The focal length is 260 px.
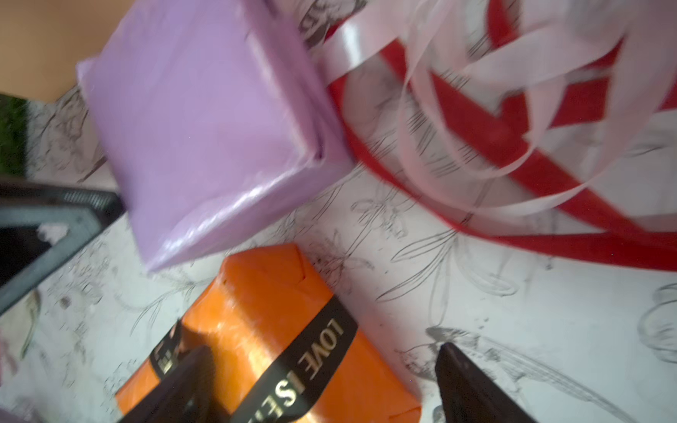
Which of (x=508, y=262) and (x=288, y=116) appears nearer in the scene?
(x=288, y=116)

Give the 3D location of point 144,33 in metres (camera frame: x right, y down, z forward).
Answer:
(-0.109, -0.093, 0.138)

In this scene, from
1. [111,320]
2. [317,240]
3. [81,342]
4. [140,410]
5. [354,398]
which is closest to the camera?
[140,410]

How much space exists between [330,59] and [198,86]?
92 mm

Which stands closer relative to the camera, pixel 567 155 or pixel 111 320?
pixel 567 155

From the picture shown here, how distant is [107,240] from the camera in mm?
288

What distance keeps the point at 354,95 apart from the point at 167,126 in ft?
0.386

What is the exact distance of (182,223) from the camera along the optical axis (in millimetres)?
135

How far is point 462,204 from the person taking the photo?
16.1 cm

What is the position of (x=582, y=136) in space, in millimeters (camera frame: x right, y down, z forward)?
(123, -36, 140)

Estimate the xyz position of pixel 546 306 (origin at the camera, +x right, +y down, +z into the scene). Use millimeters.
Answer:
(114, 49, 150)

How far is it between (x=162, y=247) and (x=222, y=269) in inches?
1.63

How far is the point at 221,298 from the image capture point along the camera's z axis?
0.125 m

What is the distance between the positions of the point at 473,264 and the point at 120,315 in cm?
36.9

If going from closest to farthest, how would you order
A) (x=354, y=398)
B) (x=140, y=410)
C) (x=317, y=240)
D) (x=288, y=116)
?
(x=140, y=410), (x=288, y=116), (x=354, y=398), (x=317, y=240)

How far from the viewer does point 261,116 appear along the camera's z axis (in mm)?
116

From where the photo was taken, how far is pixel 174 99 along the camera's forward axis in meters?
0.133

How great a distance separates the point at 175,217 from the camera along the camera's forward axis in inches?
5.39

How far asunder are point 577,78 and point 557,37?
0.022 m

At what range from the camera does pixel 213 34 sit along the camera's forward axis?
0.397 ft

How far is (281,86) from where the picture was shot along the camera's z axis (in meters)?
0.113

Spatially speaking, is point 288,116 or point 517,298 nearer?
point 288,116

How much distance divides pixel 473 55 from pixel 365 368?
0.181 m
